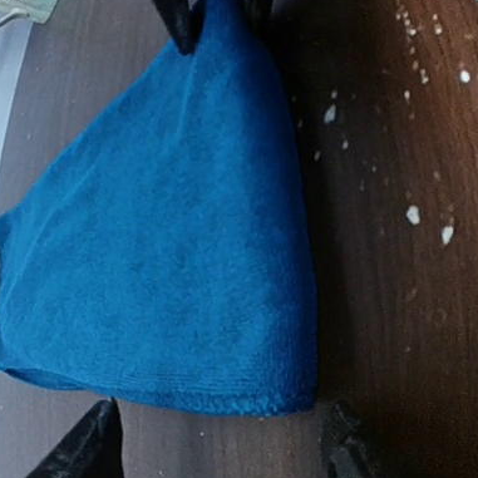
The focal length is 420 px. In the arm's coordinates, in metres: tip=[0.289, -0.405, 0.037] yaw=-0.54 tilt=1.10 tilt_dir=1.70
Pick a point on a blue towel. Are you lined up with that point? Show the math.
Blue towel: pixel (158, 280)
Spot straight below the gripper: (245, 421)
Gap right in the picture: about -0.047 m
Gap up in the picture: about 0.044 m
Picture right, in the arm's axes = (cos(yaw), sin(yaw)) = (cos(-0.54), sin(-0.54)) = (0.858, -0.514)
Picture up, in the arm's axes = (-sin(yaw), cos(yaw)) = (0.514, 0.858)
Move = gap right * picture right + gap up * picture up = -0.047 * (0.858, -0.514) + 0.044 * (0.514, 0.858) = (-0.018, 0.062) m
New position = tip + move = (0.289, -0.405) + (-0.018, 0.062) = (0.271, -0.343) m
Length of the move = sqrt((-0.018)^2 + 0.062^2) = 0.065 m
Lined up (within 0.02 m)? 0.065 >= 0.02, so no
